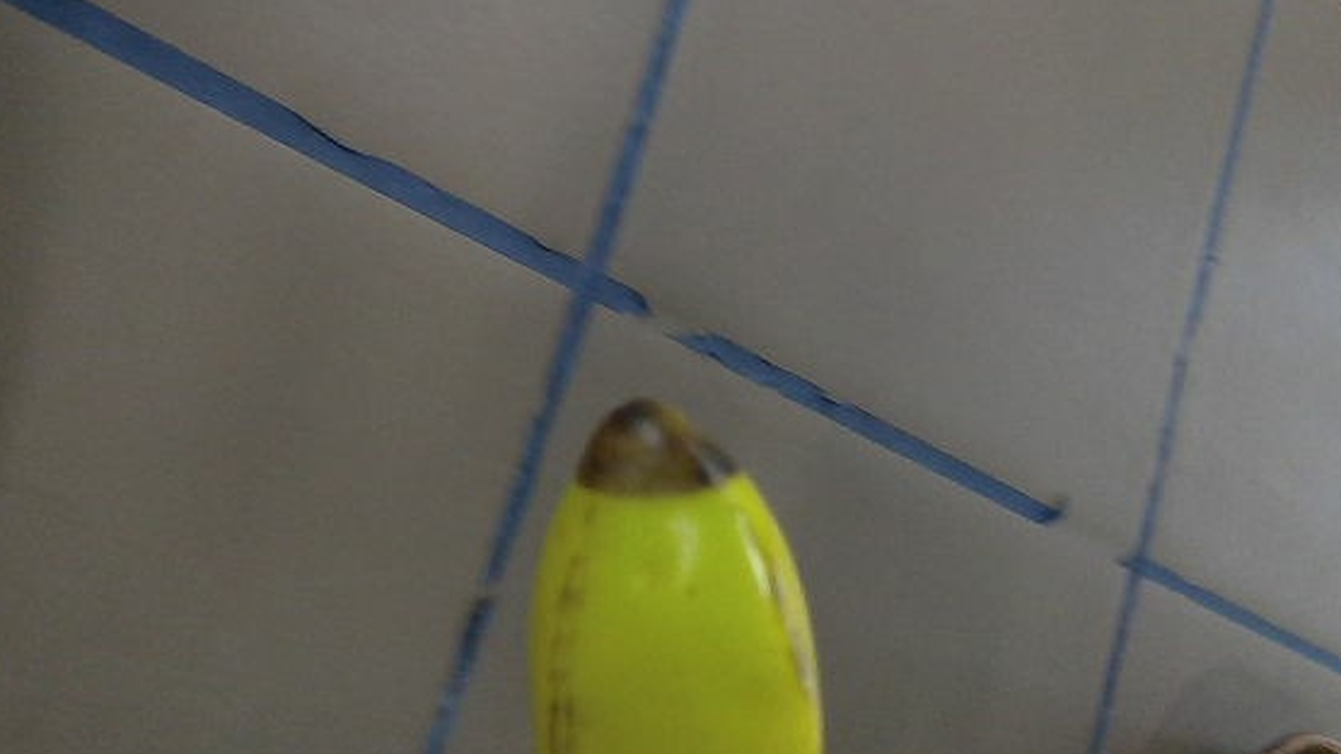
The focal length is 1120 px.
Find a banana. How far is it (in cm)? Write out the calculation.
Location: (672, 646)
Opposite edges: (532, 622), (808, 622)
Size in pixels = 808 − 532 = 276 px
Physical size ≈ 3.6 cm
Depth = focal length × physical size / size in pixels = 1120 × 3.6 / 276 = 14.6 cm
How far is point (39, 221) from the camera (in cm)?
28.3
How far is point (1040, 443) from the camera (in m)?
0.547
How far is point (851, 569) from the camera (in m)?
0.470
